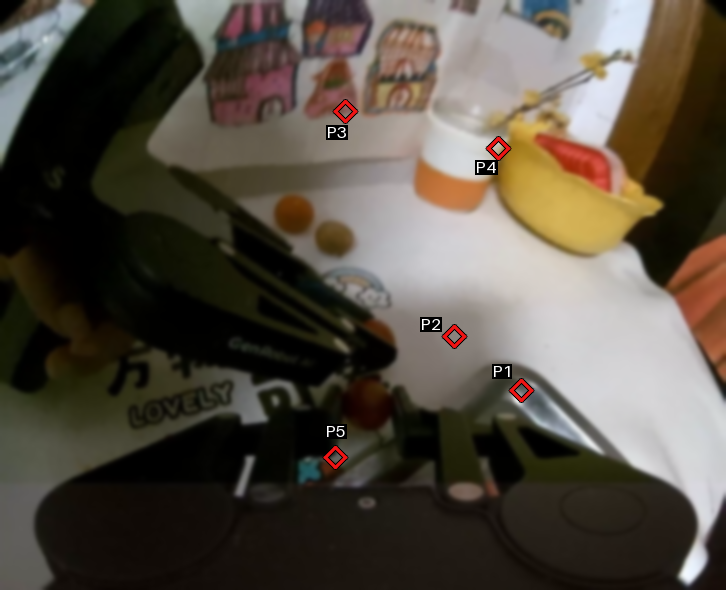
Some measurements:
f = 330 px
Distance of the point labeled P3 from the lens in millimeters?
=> About 265 mm.
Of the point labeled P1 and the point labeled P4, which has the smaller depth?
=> The point labeled P1.
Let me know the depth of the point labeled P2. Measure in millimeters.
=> About 229 mm.
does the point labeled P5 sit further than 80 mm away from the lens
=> Yes.
